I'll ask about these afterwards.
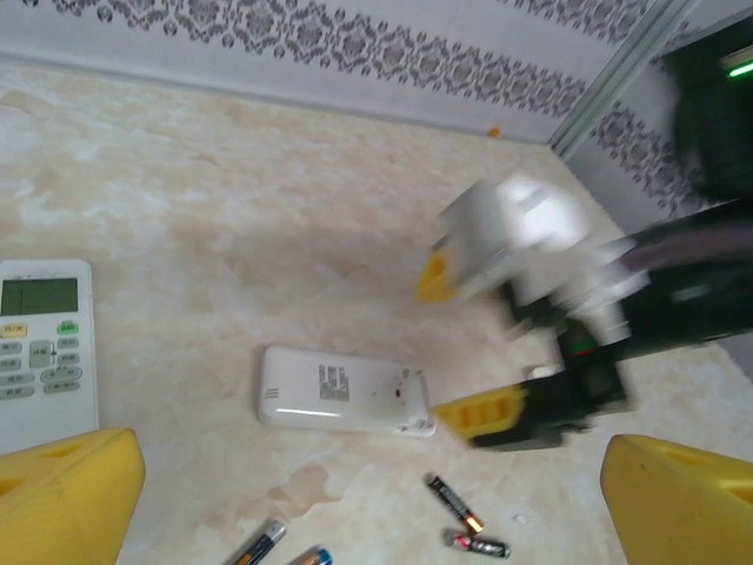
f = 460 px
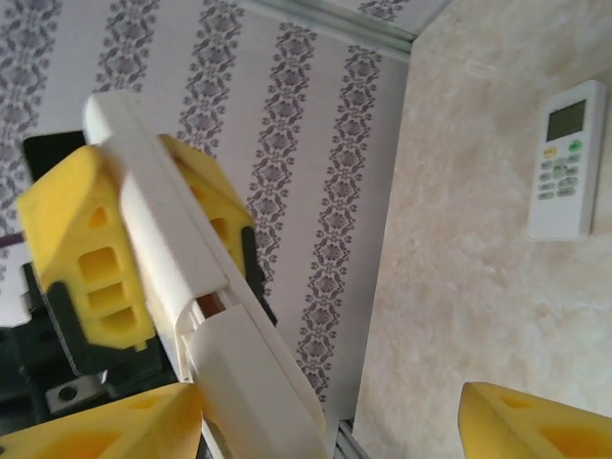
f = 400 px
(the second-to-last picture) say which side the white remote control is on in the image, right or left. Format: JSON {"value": "left"}
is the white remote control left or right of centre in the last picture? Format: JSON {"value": "right"}
